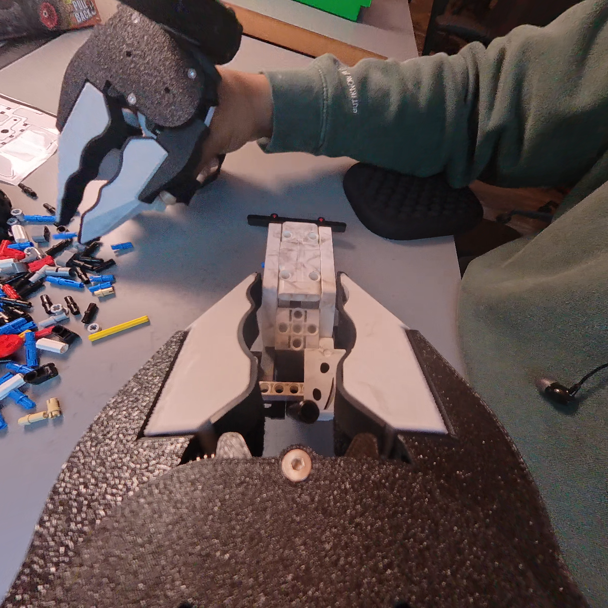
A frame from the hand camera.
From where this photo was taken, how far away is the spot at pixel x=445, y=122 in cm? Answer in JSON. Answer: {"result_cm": 27.4}
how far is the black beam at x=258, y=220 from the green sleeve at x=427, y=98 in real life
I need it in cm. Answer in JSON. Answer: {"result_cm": 21.1}
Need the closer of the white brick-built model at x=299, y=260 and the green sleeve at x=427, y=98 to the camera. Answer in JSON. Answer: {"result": "white brick-built model"}
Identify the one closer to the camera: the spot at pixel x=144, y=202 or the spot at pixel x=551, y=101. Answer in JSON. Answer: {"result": "spot at pixel x=144, y=202"}
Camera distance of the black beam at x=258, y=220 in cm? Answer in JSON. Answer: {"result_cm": 26.4}
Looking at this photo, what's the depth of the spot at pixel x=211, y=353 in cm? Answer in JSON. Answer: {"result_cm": 8.4}
